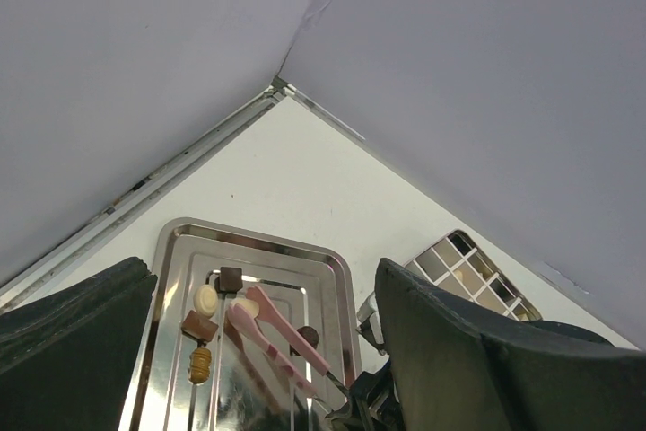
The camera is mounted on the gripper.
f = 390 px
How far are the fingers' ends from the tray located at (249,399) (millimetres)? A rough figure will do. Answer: around 307 millimetres
